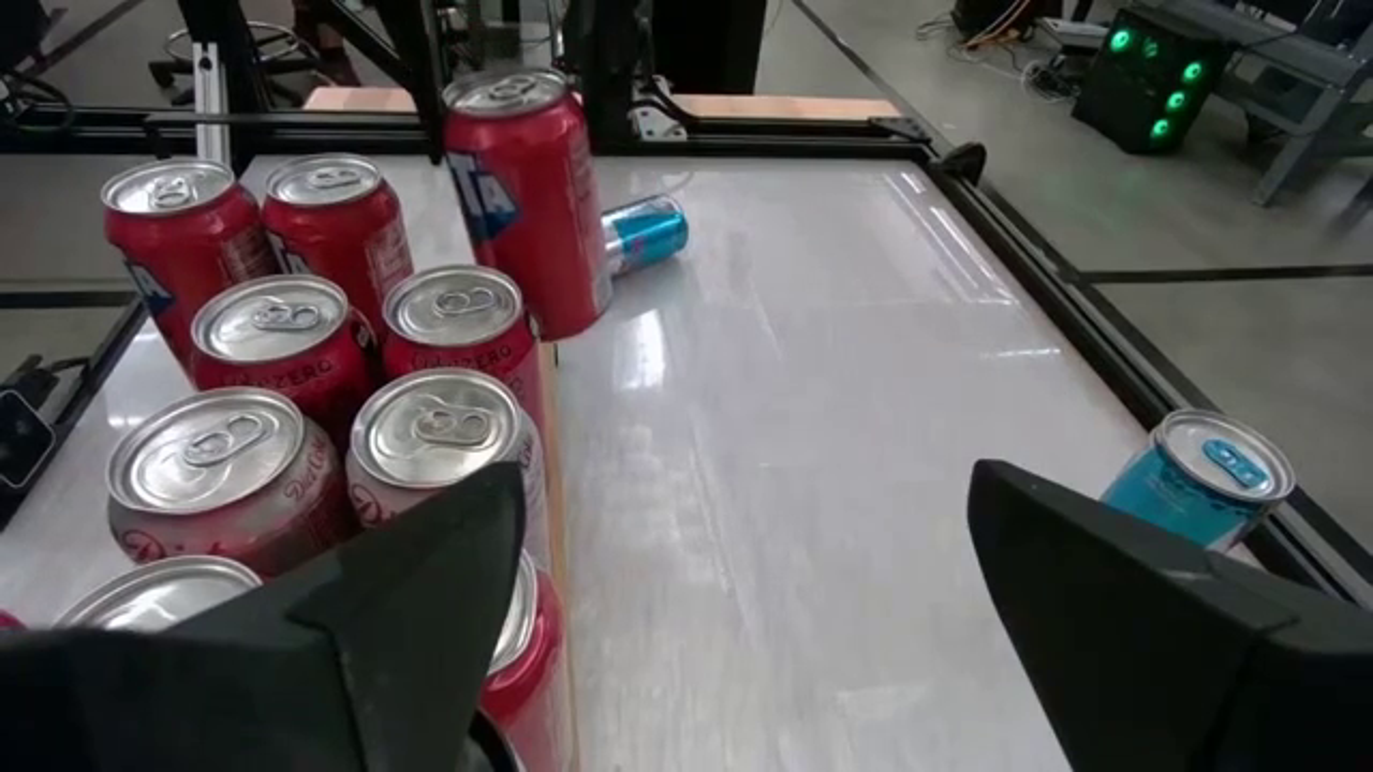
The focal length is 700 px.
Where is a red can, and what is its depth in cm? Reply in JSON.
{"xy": [518, 146], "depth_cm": 27.3}
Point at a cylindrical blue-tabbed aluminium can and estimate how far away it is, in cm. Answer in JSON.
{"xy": [1208, 479], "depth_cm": 28.7}
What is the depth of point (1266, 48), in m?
2.958
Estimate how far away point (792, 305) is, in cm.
58.4
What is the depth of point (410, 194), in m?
0.669
